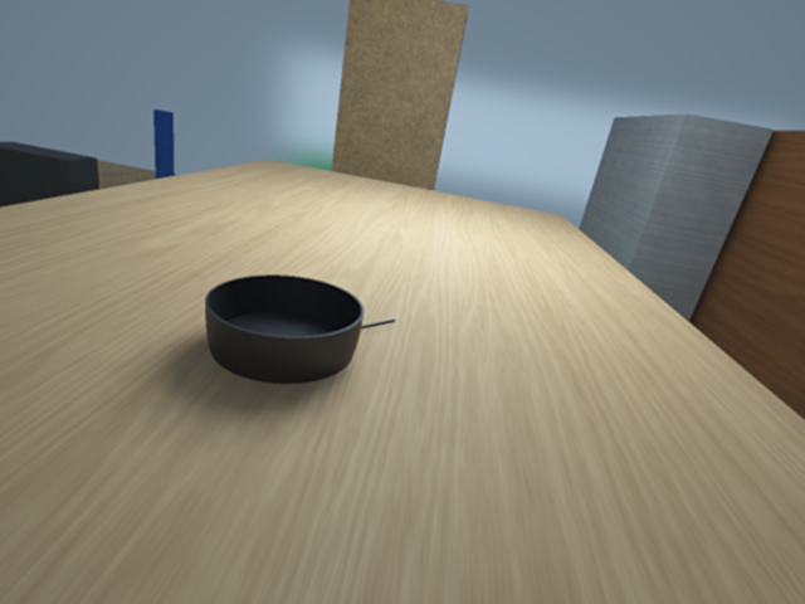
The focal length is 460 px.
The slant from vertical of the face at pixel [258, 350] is 2 degrees.
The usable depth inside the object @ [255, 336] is 3.8 centimeters.
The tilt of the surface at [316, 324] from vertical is 89 degrees.
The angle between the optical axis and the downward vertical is 68 degrees.
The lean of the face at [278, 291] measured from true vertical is 3 degrees.
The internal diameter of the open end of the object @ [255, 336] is 12.9 centimeters.
